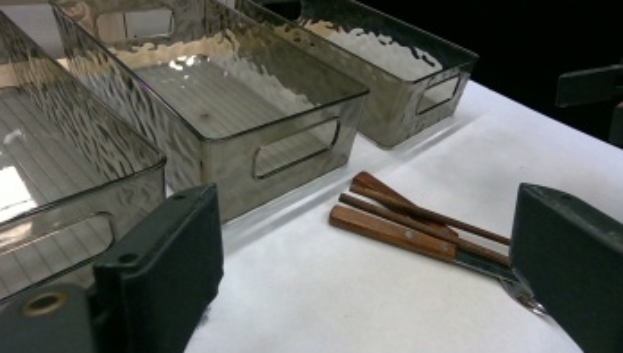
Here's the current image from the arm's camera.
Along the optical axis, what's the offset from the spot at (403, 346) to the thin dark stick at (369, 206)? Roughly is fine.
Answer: about 8 cm
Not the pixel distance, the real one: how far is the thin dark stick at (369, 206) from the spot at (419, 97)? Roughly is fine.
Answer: about 14 cm
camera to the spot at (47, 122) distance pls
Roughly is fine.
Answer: about 34 cm
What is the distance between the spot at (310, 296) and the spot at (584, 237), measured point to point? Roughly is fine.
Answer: about 20 cm
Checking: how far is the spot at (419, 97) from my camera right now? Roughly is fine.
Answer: about 37 cm
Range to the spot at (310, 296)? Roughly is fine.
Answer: about 25 cm
